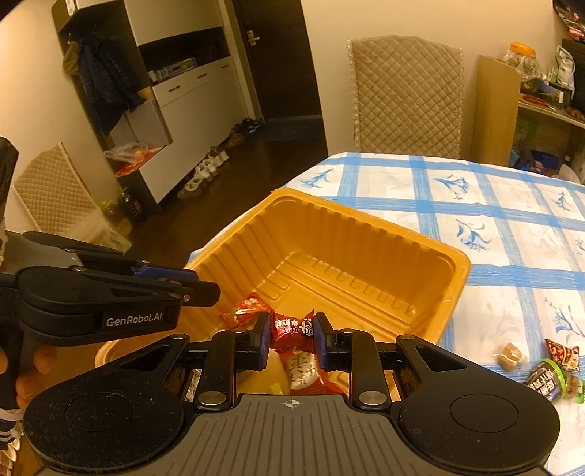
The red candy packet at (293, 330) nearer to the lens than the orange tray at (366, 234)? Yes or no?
yes

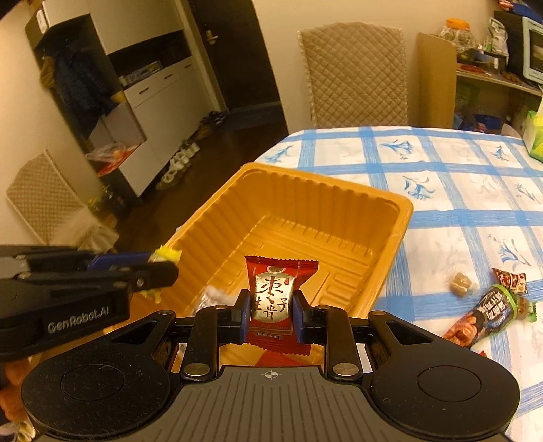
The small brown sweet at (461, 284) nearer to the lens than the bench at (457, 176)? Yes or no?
yes

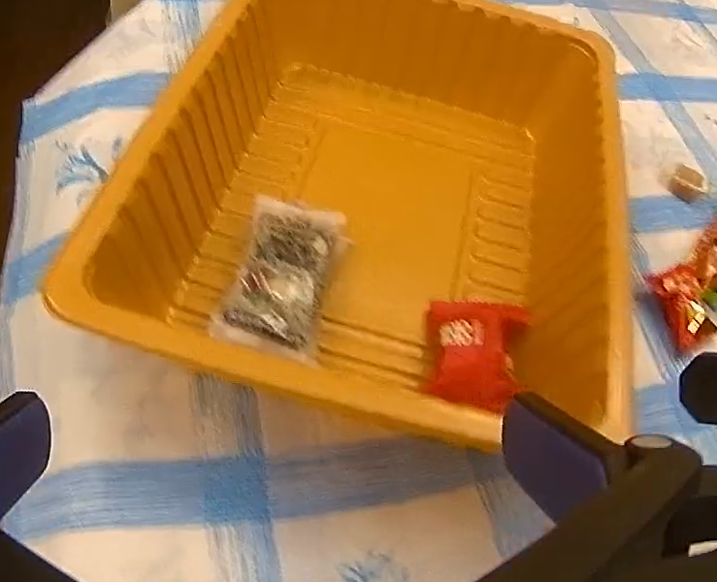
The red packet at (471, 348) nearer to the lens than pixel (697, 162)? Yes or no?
yes

